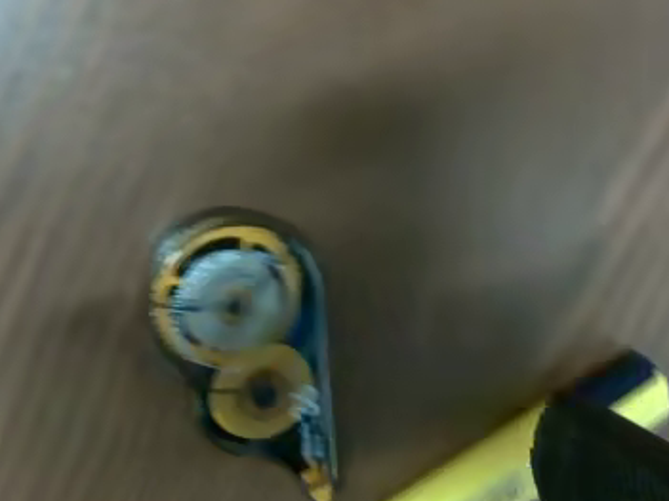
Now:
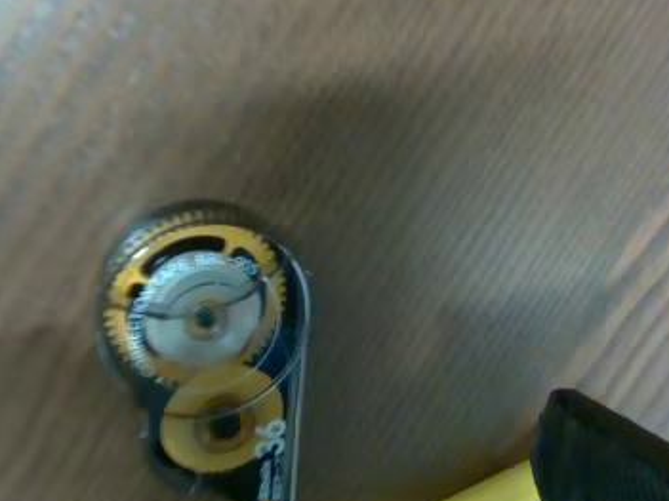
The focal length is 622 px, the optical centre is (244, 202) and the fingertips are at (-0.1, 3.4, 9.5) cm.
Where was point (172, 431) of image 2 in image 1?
[219, 405]
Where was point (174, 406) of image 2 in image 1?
[218, 384]
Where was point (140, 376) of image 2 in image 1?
[185, 361]
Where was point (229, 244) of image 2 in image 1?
[247, 242]
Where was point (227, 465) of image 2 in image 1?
[272, 430]
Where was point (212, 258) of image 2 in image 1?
[234, 255]
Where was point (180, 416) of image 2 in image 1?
[224, 391]
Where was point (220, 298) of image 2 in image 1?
[245, 288]
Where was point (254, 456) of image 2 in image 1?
[294, 420]
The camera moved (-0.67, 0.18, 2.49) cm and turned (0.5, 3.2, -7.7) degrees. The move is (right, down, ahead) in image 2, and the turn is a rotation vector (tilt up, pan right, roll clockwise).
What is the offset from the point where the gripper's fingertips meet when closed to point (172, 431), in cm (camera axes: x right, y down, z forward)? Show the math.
Match in image 1: (219, 405)
Lens distortion: small
With the camera's turn undone = (219, 405) rotated by (-0.5, -3.2, 7.7) degrees = (156, 404)
Parallax in y = 404 - 431 = -27 px
Pixels from centre = 404 - 202 = 202 px
Depth = (focal length * move down - pixels from centre * move ahead) / parallax = (622 * 0.18 - 202 * 2.49) / (-27) = (111.96 - 502.98) / (-27) = -391.02 / (-27) = 14.5 cm
Right of the camera = (x - centre x) * depth / focal length = (172 - 244) * 14.5 / 622 = -1.7 cm
Down from the camera = (y - centre y) * depth / focal length = (431 - 202) * 14.5 / 622 = 5.3 cm
Offset = (right, down, depth) - fingertips = (-1.7, 5.3, 14.5) - (-0.1, 3.4, 9.5) = (-1.6, 1.9, 5.0) cm
Would closing now pinch that exact spot? no
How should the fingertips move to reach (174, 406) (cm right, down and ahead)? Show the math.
Match in image 1: (218, 384)
Lens distortion: small
With the camera's turn undone = (218, 384) rotated by (-0.5, -3.2, 7.7) degrees = (158, 383)
Parallax in y = 383 - 406 = -23 px
Pixels from centre = 383 - 202 = 181 px
Depth = (focal length * move down - pixels from centre * move ahead) / parallax = (622 * 0.18 - 181 * 2.49) / (-23) = (111.96 - 450.69) / (-23) = -338.73 / (-23) = 14.7 cm
Right of the camera = (x - centre x) * depth / focal length = (174 - 244) * 14.7 / 622 = -1.7 cm
Down from the camera = (y - centre y) * depth / focal length = (406 - 202) * 14.7 / 622 = 4.8 cm
Offset = (right, down, depth) - fingertips = (-1.7, 4.8, 14.7) - (-0.1, 3.4, 9.5) = (-1.6, 1.4, 5.2) cm
Would closing now pinch that exact spot? no
